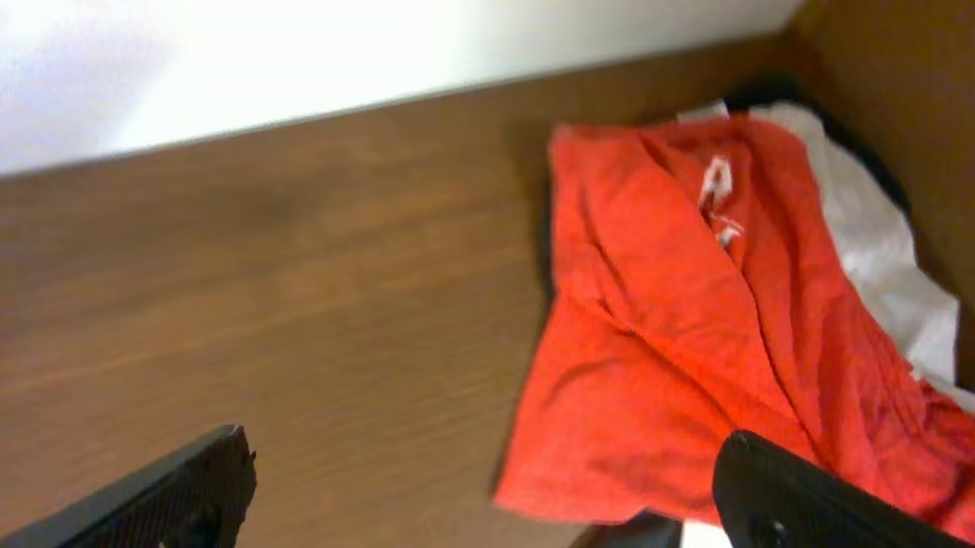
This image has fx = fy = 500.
Q: Report fingertip-to-red fabric seen at <709, 340> range. (in millimetres) No need to be exact.
A: 234
